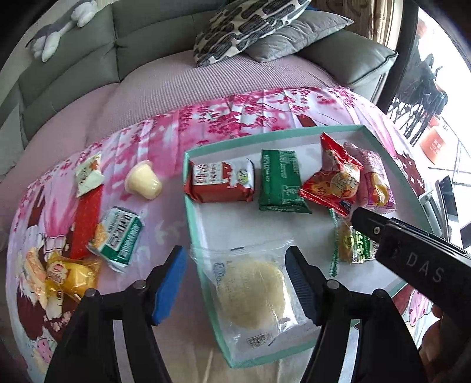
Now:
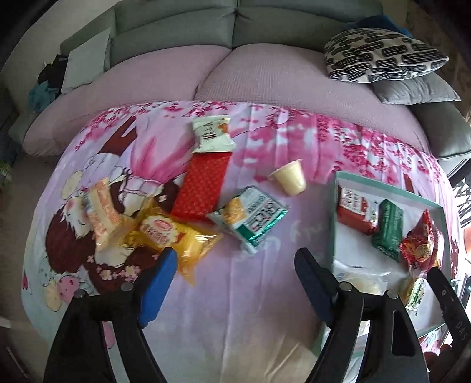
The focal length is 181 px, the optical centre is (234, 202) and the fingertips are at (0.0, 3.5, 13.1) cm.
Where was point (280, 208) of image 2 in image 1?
[132, 217]
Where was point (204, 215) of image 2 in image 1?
[88, 249]
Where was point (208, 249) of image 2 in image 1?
[93, 276]
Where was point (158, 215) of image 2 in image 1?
[55, 261]
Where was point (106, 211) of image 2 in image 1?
[36, 273]
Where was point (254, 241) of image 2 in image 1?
[118, 257]
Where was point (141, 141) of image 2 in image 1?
[48, 205]
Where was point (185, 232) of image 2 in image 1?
[71, 268]
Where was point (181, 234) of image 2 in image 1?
[68, 271]
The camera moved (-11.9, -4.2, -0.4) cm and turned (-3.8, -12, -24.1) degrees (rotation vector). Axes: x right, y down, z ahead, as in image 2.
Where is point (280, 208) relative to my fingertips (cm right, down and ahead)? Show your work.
Match in image 1: (132, 217)
Lens distortion: too large to triangulate
Estimated depth ≈ 19.6 cm
Right of the camera = (x - centre x) · depth / focal length = (280 - 234) · 19.6 / 181 = 5.0 cm
Down from the camera = (y - centre y) · depth / focal length = (208 - 202) · 19.6 / 181 = 0.6 cm
Offset = (right, down, depth) - fingertips = (5.0, 0.6, 19.6) - (0.0, 3.5, 13.1) = (5.0, -2.9, 6.5) cm
Between the fingers? no
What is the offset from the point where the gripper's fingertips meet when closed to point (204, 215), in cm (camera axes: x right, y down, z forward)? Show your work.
Match in image 1: (88, 249)
Lens distortion: too large to triangulate
Estimated depth ≈ 21.1 cm
Right of the camera = (x - centre x) · depth / focal length = (204 - 234) · 21.1 / 181 = -3.5 cm
Down from the camera = (y - centre y) · depth / focal length = (215 - 202) · 21.1 / 181 = 1.5 cm
Offset = (right, down, depth) - fingertips = (-3.5, 1.5, 21.1) - (0.0, 3.5, 13.1) = (-3.5, -2.0, 8.0) cm
Between the fingers? no
